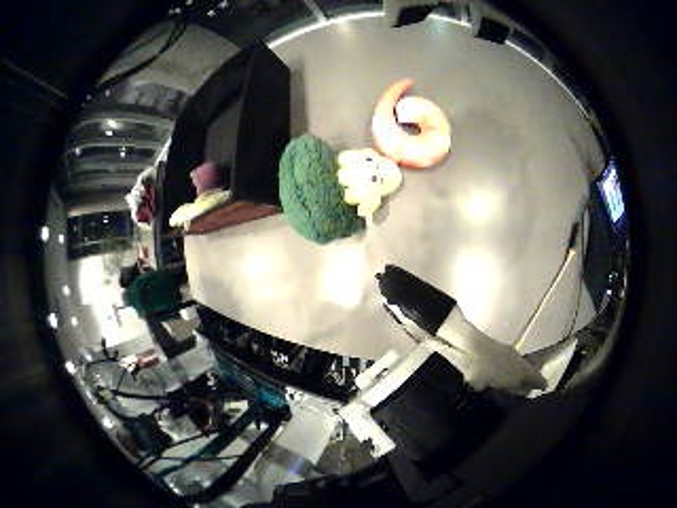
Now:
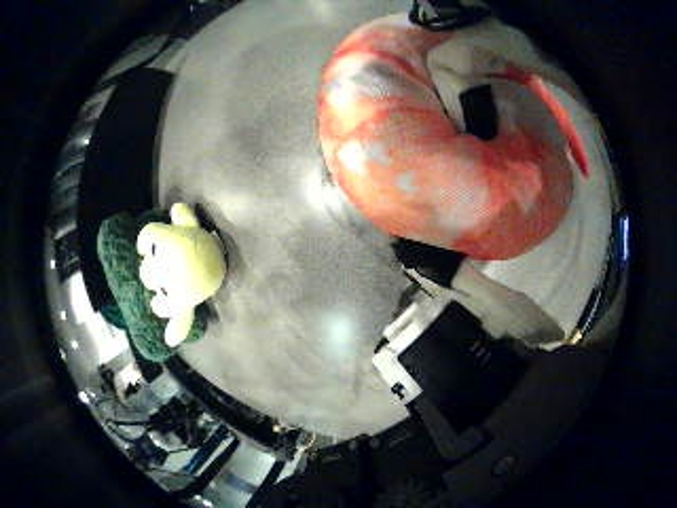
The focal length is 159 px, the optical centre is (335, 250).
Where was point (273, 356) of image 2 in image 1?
[409, 242]
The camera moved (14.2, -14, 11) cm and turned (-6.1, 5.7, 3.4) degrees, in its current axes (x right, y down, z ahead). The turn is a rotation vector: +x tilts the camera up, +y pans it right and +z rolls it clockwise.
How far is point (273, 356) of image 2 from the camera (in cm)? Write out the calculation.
In image 1: (409, 242)
Lens distortion: too large to triangulate
Depth by eye ≈ 12.4 cm
